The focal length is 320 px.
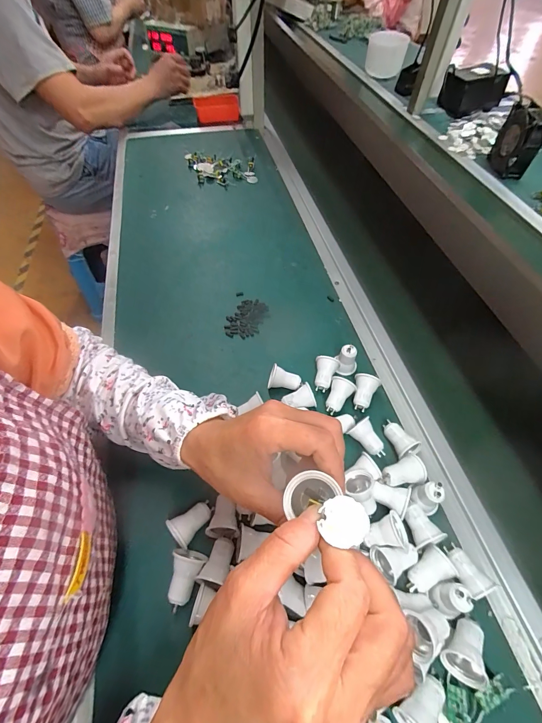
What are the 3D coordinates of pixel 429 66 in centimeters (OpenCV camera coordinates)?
(45.5, -84.6, 91.4)

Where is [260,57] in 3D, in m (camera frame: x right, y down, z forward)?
(-0.028, -0.761, 0.800)

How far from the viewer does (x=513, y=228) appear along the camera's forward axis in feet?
2.205

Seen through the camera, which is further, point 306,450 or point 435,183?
point 435,183

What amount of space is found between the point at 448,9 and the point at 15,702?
1300 millimetres

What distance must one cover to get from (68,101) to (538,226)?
1116 millimetres

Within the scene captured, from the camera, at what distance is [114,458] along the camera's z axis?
1.201 feet

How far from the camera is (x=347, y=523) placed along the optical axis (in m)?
0.155

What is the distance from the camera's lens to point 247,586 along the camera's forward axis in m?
0.145

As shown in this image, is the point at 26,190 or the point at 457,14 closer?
the point at 457,14

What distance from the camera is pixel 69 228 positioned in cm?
115.5

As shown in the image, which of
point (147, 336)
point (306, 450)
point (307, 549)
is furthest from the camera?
point (147, 336)

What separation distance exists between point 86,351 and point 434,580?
1.315 ft

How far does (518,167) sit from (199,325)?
822 millimetres

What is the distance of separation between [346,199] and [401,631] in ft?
2.604

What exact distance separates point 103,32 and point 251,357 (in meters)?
1.659

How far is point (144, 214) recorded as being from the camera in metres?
0.673

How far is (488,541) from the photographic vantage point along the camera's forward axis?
0.330 m

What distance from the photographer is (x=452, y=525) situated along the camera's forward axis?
0.341 m

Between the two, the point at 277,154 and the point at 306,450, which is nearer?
the point at 306,450

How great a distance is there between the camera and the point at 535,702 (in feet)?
0.878

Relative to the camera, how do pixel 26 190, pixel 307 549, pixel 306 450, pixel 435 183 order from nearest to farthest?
pixel 307 549
pixel 306 450
pixel 435 183
pixel 26 190

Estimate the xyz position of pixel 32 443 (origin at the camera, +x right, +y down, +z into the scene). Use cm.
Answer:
(-14.2, 4.9, 19.0)
